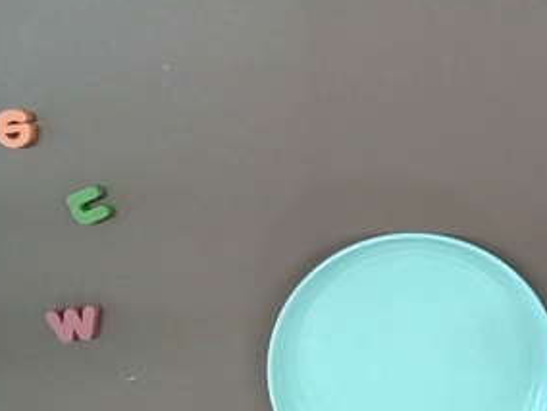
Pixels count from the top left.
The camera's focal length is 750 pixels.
1. How far off is the spot at (393, 4) from whoever took this picture?
A) 155 millimeters
B) 271 millimeters
C) 475 millimeters
C
2. What's the depth to the spot at (363, 261)?
A) 500 millimeters
B) 1088 millimeters
C) 230 millimeters
D) 2365 millimeters
A
3. how far is it the spot at (54, 145) to the green plate at pixel (413, 369)
A) 204 millimeters
B) 587 millimeters
C) 290 millimeters
D) 413 millimeters
C
